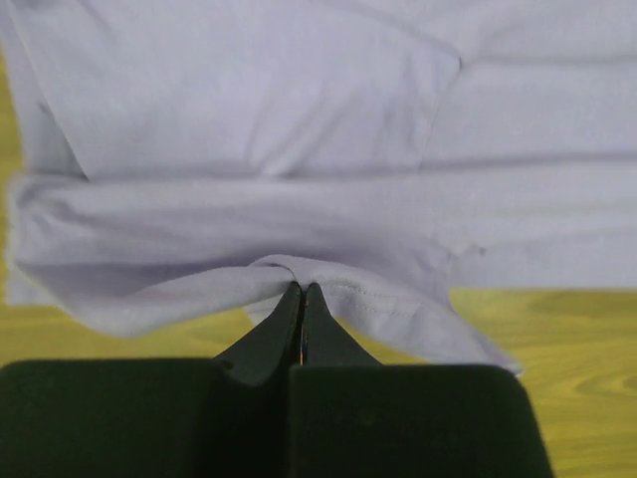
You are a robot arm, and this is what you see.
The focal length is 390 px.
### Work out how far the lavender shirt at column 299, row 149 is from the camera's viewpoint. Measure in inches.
8.4

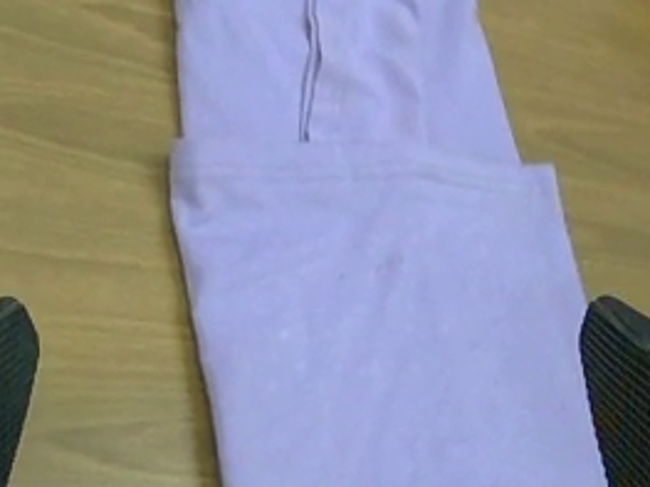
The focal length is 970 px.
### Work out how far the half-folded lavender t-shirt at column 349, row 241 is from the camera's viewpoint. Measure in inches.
19.3

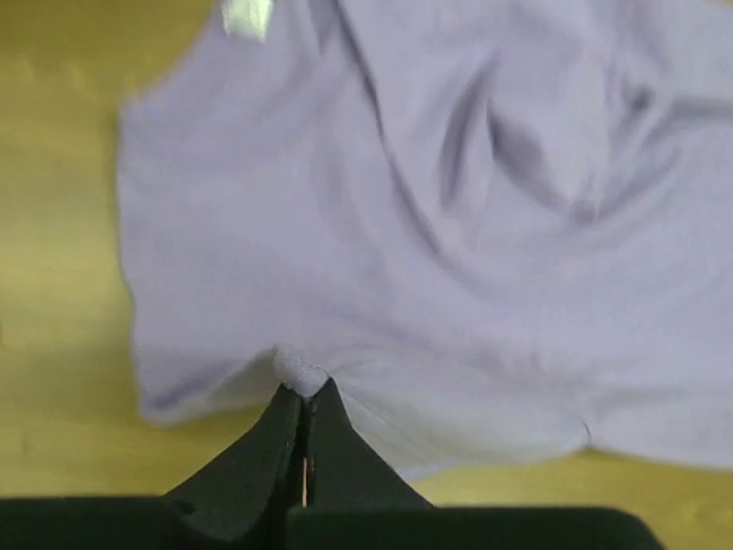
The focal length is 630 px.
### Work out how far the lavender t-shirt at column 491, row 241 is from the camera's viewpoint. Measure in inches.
14.9

